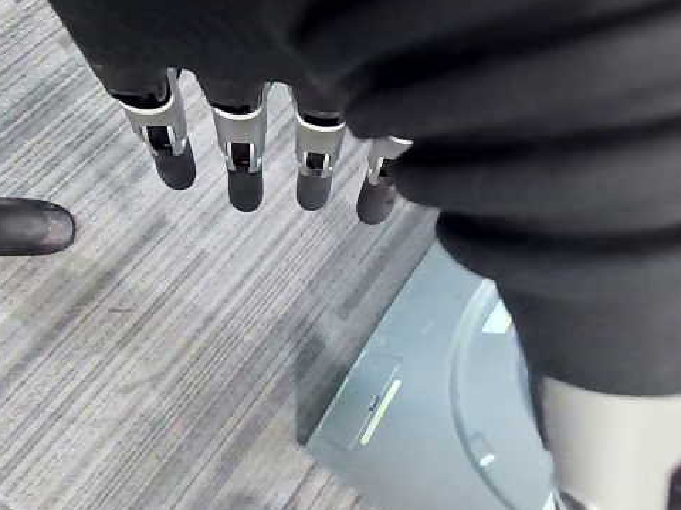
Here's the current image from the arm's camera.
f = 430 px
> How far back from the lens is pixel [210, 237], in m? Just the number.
0.590
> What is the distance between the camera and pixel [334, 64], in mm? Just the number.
62
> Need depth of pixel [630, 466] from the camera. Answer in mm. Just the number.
106
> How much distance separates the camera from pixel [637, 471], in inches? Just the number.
4.2
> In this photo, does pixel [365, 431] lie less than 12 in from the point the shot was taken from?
No
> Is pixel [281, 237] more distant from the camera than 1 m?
No
